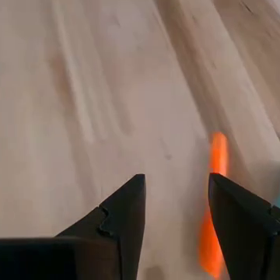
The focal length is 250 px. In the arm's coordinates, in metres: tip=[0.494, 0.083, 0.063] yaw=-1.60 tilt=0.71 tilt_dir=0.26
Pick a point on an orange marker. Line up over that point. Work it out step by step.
Orange marker: at (210, 244)
Spot straight below the gripper: (194, 197)
Offset right in the image ≈ 0.010 m
Offset up in the image ≈ -0.029 m
Image right, in the arm's axes = (cos(yaw), sin(yaw)) = (cos(-1.60), sin(-1.60)) = (-0.029, -1.000)
Image up, in the arm's axes = (-sin(yaw), cos(yaw)) = (1.000, -0.029)
Move = offset right × image right + offset up × image up = 0.010 × (-0.029, -1.000) + (-0.029) × (1.000, -0.029) = (-0.029, -0.009) m
Target = tip + move = (0.494, 0.083) + (-0.029, -0.009) = (0.465, 0.074) m
Distance to move = √((-0.029)² + (-0.009)²) = 0.030 m
Lined up before the move (within 0.02 m)? 0.030 ≥ 0.02, so no
